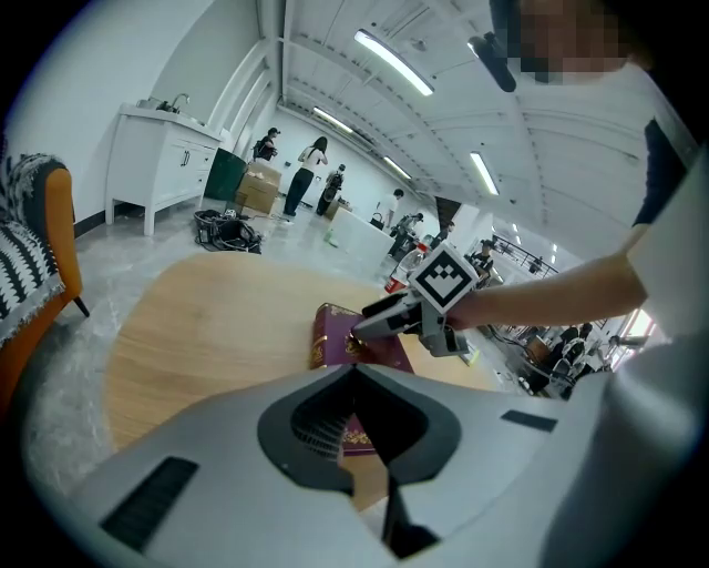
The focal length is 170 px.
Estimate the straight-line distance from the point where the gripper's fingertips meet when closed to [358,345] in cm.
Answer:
13.5

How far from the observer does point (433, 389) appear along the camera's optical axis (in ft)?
0.21

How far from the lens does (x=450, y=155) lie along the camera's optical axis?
2914mm

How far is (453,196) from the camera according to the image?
445.9 cm

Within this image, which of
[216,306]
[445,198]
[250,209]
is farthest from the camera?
[445,198]

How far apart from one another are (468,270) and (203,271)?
0.42m

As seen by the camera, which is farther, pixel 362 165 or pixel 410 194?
pixel 410 194

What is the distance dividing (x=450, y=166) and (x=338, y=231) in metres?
3.43

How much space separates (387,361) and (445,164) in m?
5.08

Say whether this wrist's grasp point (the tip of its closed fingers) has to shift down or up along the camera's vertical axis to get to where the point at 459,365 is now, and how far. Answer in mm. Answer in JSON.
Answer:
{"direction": "down", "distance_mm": 200}

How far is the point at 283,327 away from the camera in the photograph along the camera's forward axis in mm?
259

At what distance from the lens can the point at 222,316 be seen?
20.8 cm

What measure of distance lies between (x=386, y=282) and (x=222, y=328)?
250.2 cm

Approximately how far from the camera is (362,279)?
2174 mm

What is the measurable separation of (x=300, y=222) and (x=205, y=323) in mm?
3197

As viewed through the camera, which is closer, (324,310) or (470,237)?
(324,310)

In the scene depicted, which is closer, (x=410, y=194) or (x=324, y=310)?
(x=324, y=310)

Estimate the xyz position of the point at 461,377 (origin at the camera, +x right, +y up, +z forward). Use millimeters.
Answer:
(311, -264, 389)

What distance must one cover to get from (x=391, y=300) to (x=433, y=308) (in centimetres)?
11.4

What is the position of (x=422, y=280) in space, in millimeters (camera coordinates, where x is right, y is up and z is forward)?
(87, 6, 197)

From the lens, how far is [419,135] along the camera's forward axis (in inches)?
114.72

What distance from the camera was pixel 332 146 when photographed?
4395 millimetres

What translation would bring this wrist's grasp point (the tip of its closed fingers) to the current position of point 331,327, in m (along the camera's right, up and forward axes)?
(-0.038, -0.012, 0.137)

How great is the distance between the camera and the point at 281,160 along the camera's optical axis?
4239mm

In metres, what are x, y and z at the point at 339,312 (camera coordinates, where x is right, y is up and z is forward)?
(-0.021, -0.048, 0.290)

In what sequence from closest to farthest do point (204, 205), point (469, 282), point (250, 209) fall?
point (469, 282), point (204, 205), point (250, 209)

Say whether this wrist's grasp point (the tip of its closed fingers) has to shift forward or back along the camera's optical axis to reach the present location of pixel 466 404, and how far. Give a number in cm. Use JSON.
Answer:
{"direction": "back", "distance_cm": 5.7}
